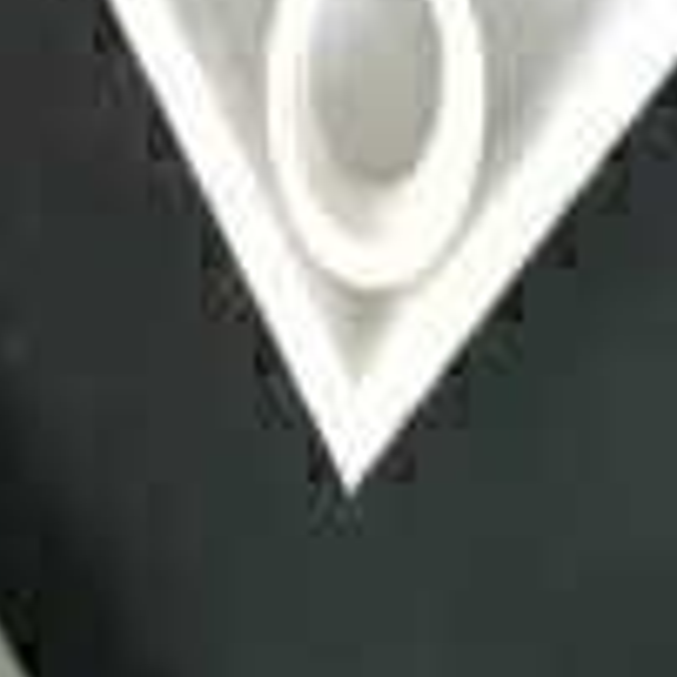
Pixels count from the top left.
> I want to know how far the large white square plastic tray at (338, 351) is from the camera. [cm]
16.6 centimetres
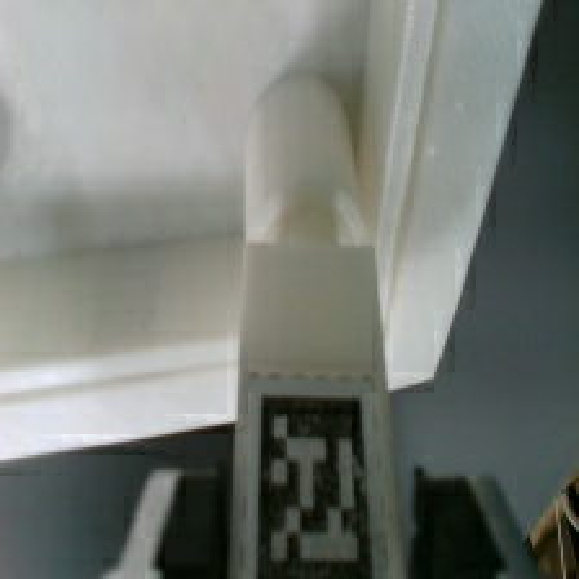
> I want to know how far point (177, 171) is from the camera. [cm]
12.7 centimetres
